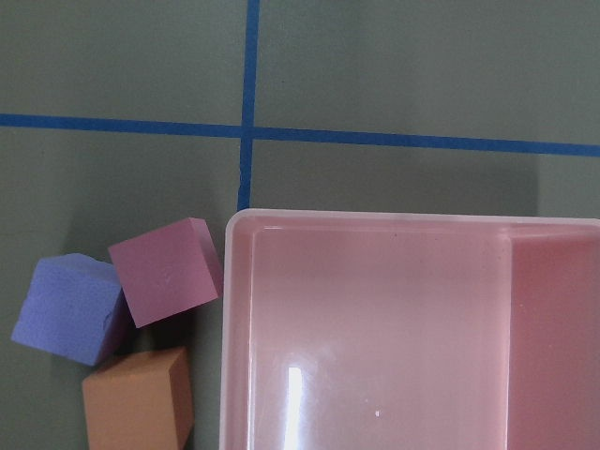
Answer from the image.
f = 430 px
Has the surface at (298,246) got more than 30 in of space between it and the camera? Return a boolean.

false

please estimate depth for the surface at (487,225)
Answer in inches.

11.9 in, roughly.

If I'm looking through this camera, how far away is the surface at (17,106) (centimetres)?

It's roughly 35.3 cm from the lens.

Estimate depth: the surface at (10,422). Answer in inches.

The camera is 13.9 in from the surface at (10,422).

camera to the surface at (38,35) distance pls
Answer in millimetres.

It's about 354 mm away.

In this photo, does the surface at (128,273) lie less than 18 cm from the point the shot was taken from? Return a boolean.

false

